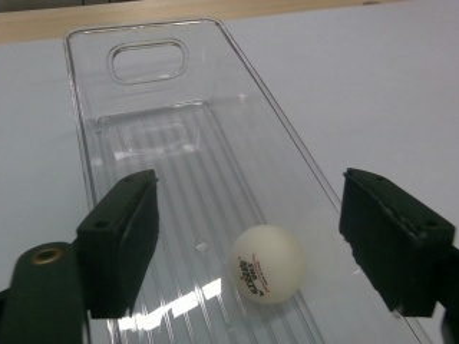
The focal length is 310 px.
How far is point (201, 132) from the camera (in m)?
0.25
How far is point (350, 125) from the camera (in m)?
0.27
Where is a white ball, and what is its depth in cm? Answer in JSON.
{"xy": [267, 263], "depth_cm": 15.2}
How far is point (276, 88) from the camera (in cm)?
29.0
